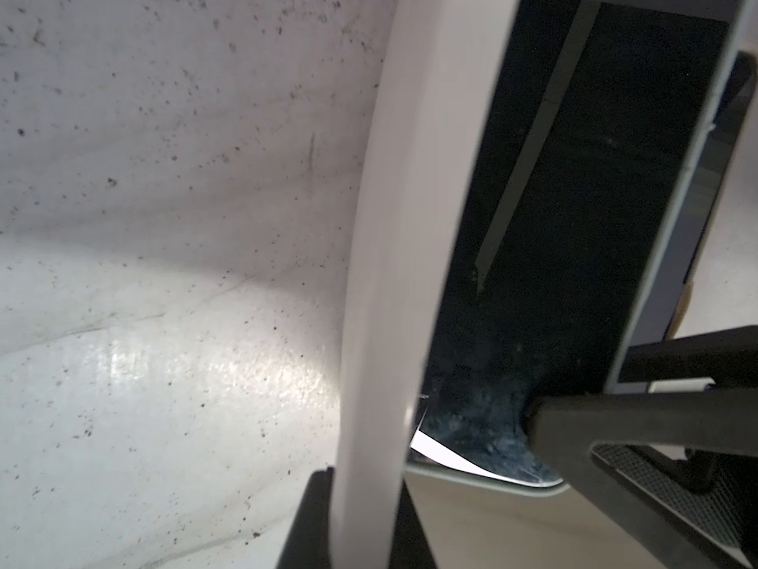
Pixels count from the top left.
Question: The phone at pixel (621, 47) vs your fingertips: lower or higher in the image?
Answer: higher

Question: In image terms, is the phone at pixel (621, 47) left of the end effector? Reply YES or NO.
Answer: NO

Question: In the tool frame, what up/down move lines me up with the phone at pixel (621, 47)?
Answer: 9.0 centimetres up

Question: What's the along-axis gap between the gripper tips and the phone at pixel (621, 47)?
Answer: roughly 4.6 centimetres

